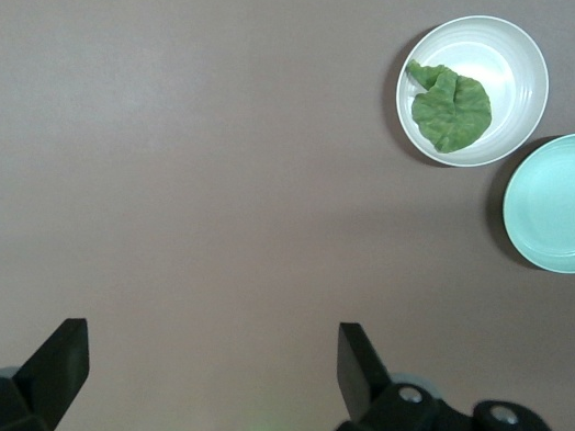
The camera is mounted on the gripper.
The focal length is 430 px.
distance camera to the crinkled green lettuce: 58 centimetres
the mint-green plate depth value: 60 centimetres
